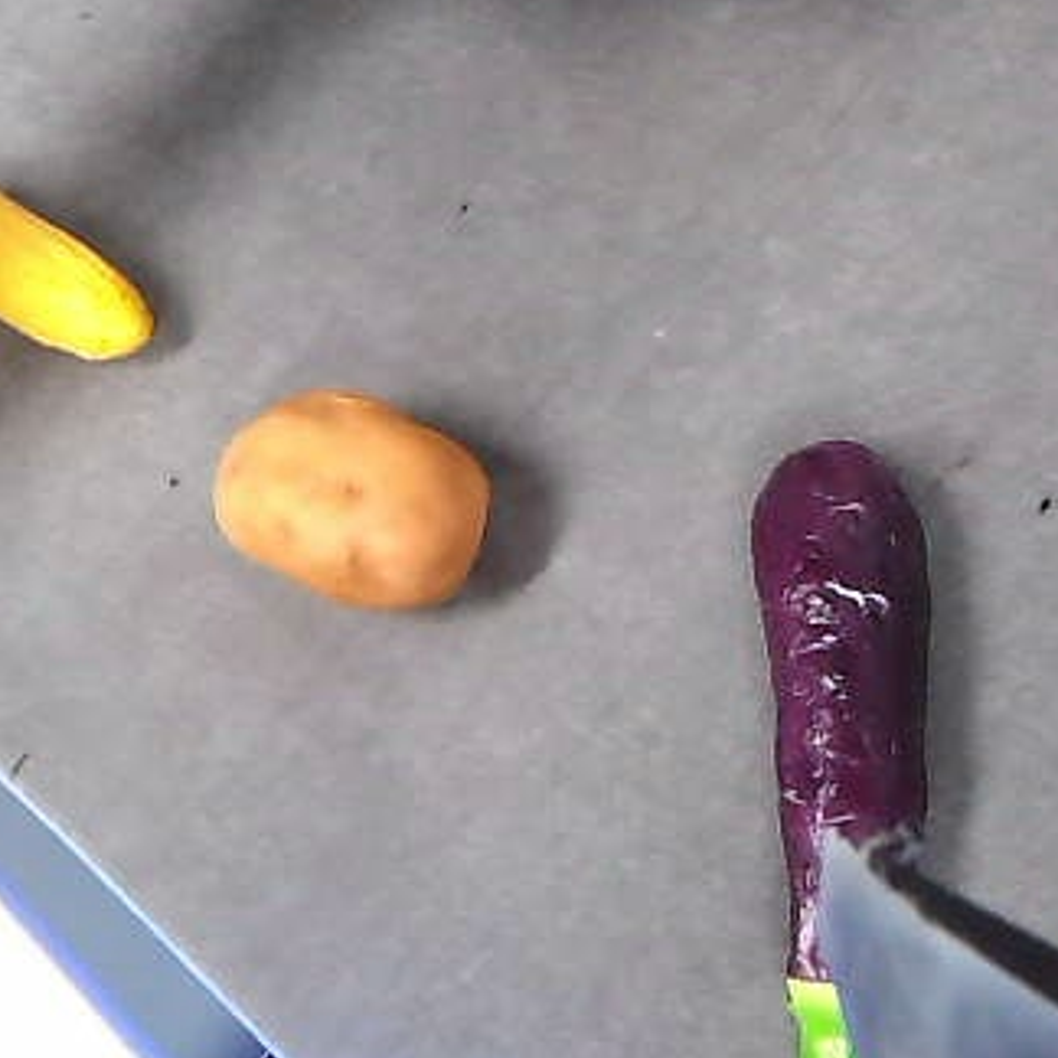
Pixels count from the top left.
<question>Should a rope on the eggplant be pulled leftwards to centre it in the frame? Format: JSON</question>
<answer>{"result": "yes"}</answer>
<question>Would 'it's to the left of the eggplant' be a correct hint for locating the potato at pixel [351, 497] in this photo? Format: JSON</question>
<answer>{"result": "yes"}</answer>
